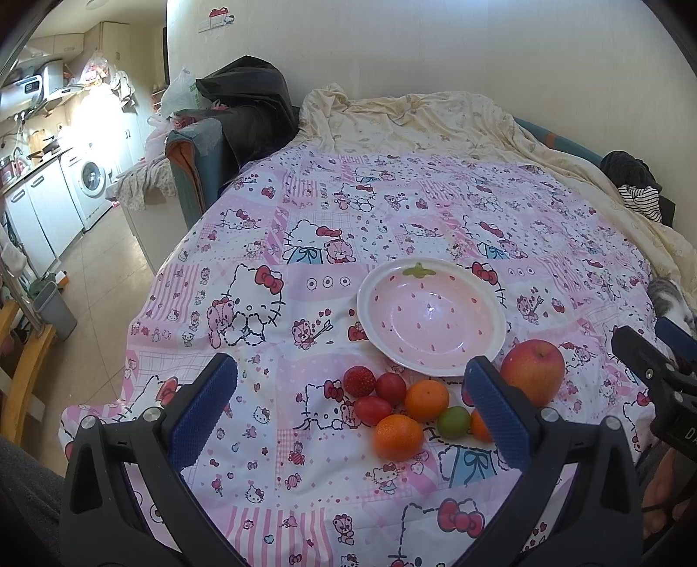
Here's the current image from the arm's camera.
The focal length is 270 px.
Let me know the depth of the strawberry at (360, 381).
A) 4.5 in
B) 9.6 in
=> B
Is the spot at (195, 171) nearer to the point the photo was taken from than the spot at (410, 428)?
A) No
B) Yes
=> A
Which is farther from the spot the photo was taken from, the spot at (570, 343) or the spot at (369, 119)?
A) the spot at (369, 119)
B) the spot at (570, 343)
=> A
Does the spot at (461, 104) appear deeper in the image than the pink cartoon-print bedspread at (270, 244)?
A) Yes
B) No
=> A
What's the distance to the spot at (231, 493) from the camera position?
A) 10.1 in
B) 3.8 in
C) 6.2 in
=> C
